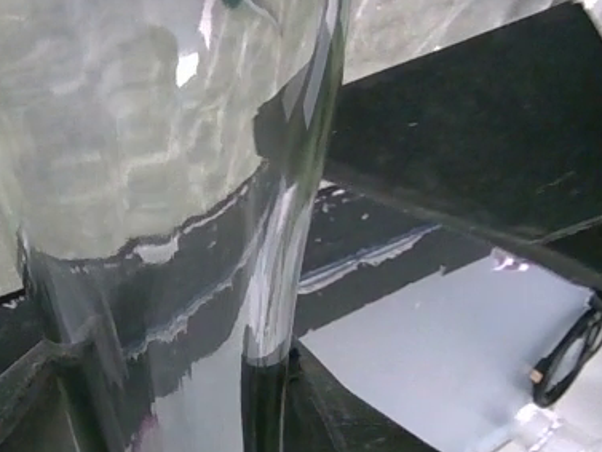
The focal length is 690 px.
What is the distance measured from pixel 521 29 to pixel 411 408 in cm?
59.9

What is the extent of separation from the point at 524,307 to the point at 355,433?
720 mm

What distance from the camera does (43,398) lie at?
100 mm

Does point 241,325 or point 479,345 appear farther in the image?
point 479,345

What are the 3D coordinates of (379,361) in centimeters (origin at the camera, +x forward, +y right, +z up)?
(60.4, 6.5, -11.8)

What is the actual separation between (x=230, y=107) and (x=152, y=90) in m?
0.01

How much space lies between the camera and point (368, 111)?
6.44 inches

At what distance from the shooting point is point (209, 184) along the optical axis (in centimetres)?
11.4

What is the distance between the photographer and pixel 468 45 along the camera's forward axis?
16.6 cm

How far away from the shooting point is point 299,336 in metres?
0.49

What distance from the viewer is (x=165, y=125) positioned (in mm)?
112

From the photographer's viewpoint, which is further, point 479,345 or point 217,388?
point 479,345

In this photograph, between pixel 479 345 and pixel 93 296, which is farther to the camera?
pixel 479 345

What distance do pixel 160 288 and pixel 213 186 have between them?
0.063ft

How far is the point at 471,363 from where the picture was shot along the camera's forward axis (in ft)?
2.48

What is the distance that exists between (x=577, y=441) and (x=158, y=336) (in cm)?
100.3

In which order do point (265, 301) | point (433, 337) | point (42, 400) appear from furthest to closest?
point (433, 337)
point (265, 301)
point (42, 400)

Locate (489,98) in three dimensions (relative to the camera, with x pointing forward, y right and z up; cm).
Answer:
(16.1, 4.1, 2.8)

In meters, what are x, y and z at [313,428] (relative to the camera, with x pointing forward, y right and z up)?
(0.092, 0.001, -0.027)

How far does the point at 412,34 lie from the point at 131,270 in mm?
335

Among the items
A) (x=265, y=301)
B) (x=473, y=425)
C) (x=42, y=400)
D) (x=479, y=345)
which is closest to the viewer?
(x=42, y=400)

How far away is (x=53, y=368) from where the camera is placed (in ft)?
0.36

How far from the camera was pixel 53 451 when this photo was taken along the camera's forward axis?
0.348ft
